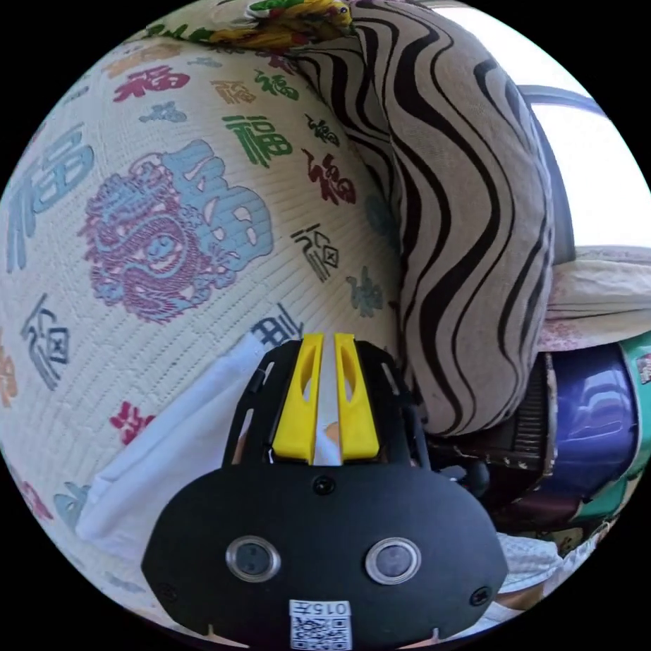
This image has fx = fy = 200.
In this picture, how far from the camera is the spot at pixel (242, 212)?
7.3 inches.
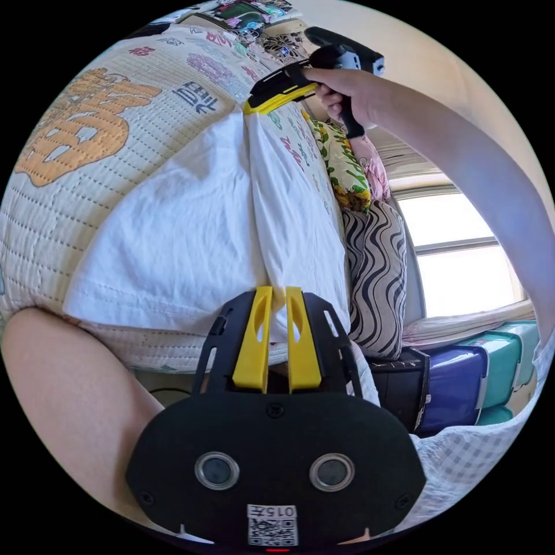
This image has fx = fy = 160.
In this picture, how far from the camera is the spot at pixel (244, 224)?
6.4 inches.
